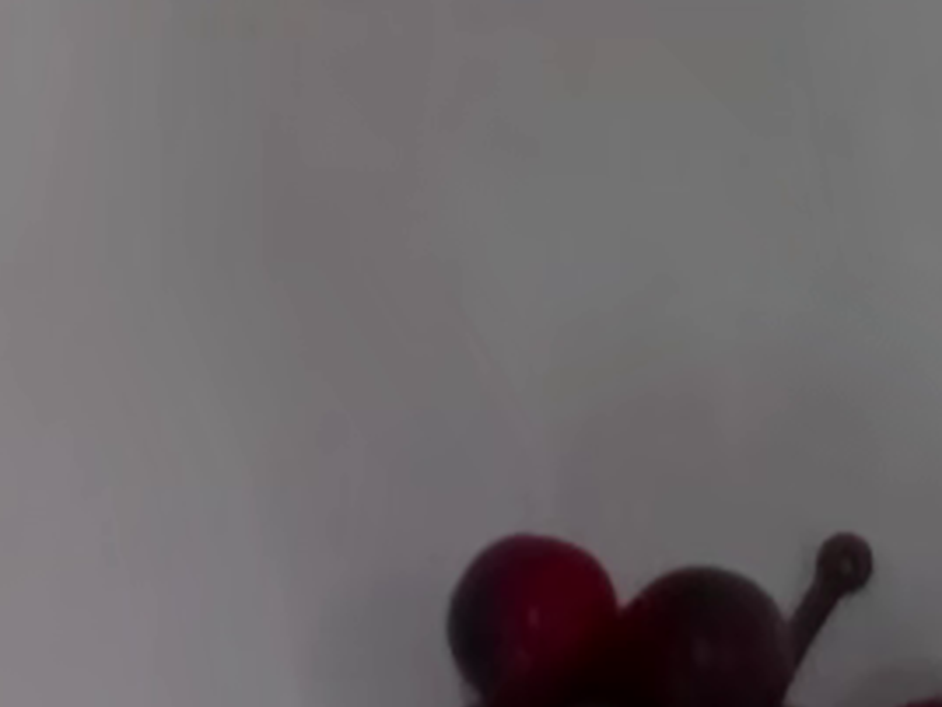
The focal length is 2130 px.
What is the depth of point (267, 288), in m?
0.26
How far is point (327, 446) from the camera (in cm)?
24.9
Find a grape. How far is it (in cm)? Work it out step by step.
Location: (530, 607)
Endpoints: (466, 678), (587, 557)
Span in pixels = sqrt((587 - 466)^2 + (678 - 557)^2) = 171 px
True span: about 1.7 cm
Depth = focal length * true span / span in pixels = 2130 * 1.7 / 171 = 21.2 cm
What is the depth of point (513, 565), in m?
0.22
